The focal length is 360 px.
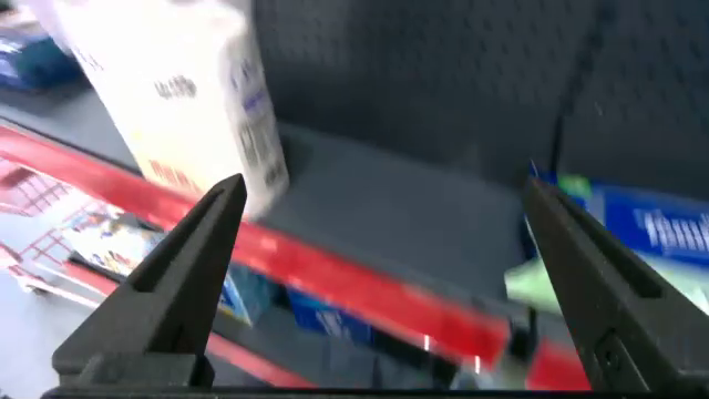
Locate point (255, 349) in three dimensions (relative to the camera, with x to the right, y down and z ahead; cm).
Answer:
(-18.1, 27.6, 66.9)

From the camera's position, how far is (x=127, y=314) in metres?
0.073

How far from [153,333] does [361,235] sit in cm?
24.2

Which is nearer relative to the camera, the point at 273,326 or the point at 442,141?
the point at 442,141

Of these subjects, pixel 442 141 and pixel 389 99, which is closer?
pixel 442 141

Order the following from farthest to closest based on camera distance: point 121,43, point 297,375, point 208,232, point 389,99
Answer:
point 297,375
point 389,99
point 121,43
point 208,232

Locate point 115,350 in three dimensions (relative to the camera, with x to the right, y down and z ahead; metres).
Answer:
(-0.043, 0.027, 0.065)

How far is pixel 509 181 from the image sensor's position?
0.349 metres

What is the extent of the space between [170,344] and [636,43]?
47.2 cm

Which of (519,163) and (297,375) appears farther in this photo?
(297,375)

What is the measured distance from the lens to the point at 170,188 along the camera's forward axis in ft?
1.110

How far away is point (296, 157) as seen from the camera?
38.5 centimetres

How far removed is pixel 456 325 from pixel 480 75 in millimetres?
326

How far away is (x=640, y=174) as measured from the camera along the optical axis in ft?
1.153

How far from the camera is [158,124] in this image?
0.269m

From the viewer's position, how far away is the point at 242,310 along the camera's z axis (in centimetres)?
66.7

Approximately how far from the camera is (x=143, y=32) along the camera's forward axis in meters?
0.215

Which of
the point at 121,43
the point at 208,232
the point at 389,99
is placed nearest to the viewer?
the point at 208,232

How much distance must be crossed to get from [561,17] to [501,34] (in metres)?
0.060

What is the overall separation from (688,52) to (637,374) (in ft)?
1.399

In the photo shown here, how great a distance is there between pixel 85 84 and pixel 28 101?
0.233 feet

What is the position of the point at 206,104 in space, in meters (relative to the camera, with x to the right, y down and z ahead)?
(-0.096, -0.062, 0.236)

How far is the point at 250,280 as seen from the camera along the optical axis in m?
0.647
